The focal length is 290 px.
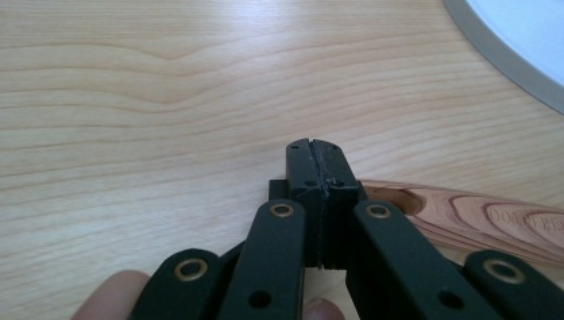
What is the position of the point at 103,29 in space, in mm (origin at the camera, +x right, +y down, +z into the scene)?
(-82, -60, 134)

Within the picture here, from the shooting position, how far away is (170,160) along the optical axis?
0.358ft

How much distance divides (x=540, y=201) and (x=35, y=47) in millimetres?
229

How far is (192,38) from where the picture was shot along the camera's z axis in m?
0.140

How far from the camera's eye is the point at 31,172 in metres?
0.099

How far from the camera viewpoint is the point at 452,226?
0.298 ft

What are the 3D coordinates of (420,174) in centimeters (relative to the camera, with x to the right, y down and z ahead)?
(5.9, 0.6, 12.5)

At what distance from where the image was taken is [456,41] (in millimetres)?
177

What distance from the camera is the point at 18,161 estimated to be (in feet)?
0.328

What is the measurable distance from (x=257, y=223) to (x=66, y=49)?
0.398 ft

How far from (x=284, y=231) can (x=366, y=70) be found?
0.113 meters

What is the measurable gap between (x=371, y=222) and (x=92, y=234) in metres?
0.086

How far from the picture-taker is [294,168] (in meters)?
0.087

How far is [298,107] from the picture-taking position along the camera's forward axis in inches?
5.18

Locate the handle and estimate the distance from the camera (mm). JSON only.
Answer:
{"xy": [482, 224], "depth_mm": 92}

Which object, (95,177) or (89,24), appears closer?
(95,177)

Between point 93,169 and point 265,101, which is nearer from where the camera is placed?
point 93,169

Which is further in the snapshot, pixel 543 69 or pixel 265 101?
pixel 543 69
